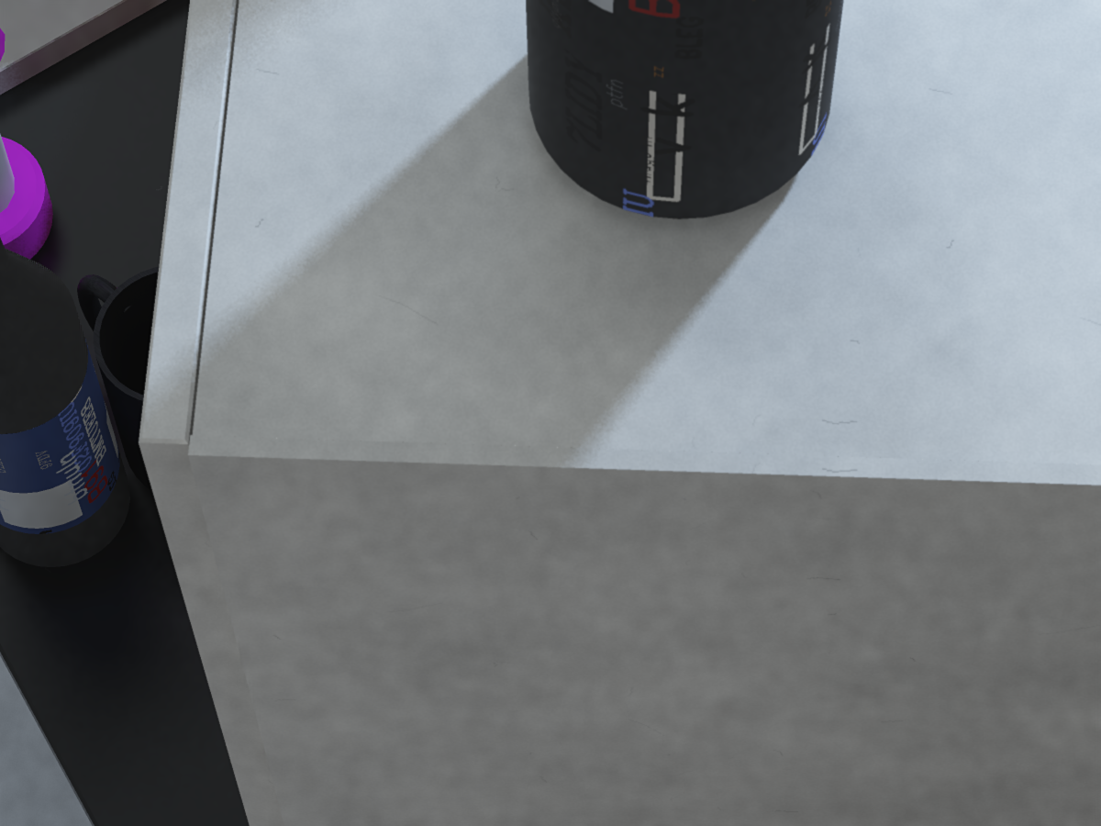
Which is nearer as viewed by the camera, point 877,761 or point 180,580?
point 180,580

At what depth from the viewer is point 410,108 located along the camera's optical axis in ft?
2.997

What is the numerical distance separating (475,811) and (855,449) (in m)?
0.302

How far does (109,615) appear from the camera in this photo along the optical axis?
5.147 ft

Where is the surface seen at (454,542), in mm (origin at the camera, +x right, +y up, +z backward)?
(-28, -38, -905)

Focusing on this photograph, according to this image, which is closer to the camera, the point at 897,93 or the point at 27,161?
the point at 897,93

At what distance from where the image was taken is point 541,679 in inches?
39.18

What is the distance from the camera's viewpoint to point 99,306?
158.9 cm

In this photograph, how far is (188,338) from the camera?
87.9 centimetres

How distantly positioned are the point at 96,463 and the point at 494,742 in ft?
1.714

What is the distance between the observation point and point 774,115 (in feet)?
2.798

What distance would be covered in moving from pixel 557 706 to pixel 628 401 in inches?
7.03

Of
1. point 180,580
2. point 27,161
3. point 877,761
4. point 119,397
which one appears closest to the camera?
point 180,580

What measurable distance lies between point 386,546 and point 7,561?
713 mm

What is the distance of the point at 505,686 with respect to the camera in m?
1.002

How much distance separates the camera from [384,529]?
0.899 metres

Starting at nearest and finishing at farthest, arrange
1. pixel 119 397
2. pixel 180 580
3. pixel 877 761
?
pixel 180 580, pixel 877 761, pixel 119 397

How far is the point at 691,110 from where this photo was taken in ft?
2.747

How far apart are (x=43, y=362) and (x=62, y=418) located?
49mm

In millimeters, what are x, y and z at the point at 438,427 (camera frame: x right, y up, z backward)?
(-31, -4, -865)

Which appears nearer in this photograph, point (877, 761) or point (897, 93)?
point (897, 93)

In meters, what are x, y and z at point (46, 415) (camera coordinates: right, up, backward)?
(-0.236, -0.001, -1.446)

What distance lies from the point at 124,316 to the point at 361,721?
555mm
